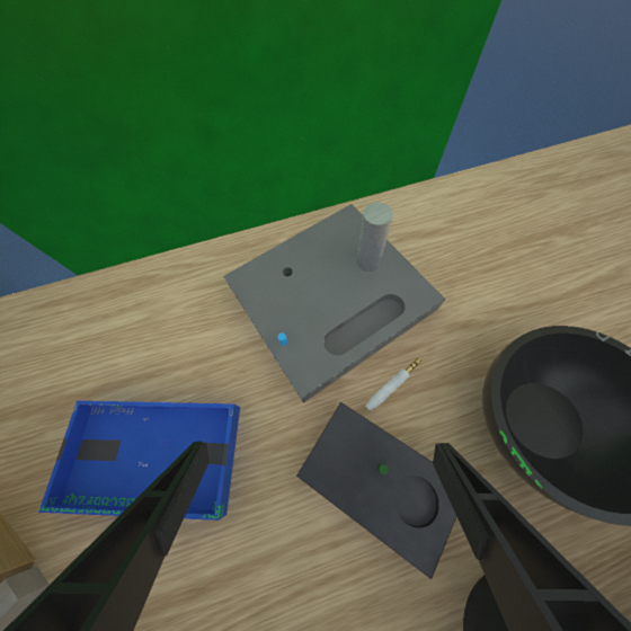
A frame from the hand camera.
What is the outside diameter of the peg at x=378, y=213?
2 cm

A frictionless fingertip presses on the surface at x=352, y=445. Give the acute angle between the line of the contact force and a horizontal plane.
90 degrees

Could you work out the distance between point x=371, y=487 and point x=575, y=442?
13 cm

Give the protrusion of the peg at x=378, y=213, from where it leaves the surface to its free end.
5 cm

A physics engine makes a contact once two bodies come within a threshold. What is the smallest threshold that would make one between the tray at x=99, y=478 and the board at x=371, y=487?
4 cm

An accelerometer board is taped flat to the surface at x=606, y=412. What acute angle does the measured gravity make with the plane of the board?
46 degrees

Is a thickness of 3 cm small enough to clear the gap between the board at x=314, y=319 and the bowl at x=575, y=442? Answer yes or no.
yes

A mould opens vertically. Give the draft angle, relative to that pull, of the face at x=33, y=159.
0 degrees

